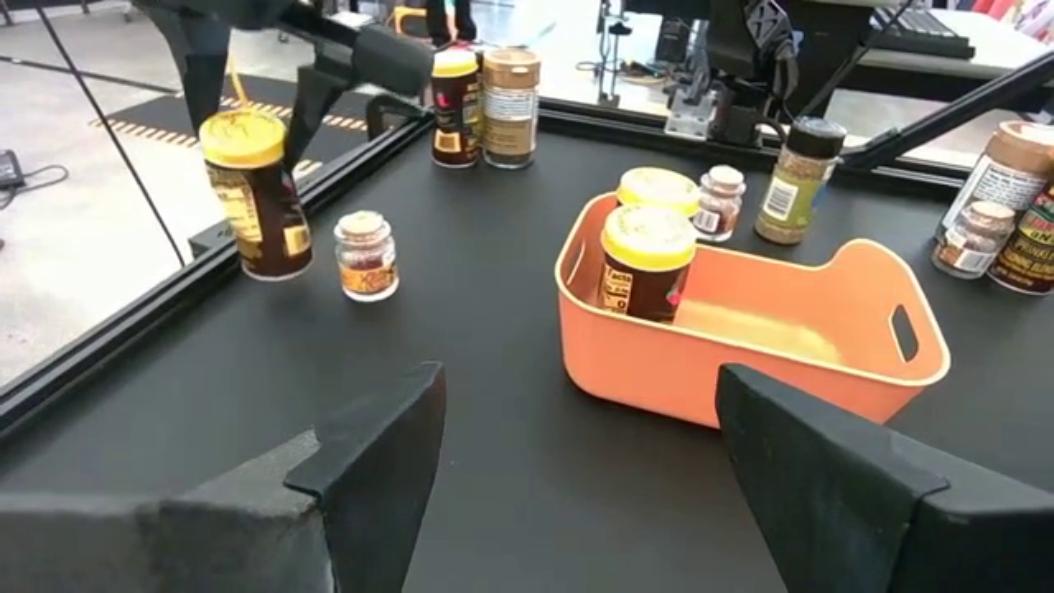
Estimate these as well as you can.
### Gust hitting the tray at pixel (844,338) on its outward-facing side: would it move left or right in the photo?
left

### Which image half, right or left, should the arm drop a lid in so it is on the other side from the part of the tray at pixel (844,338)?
left

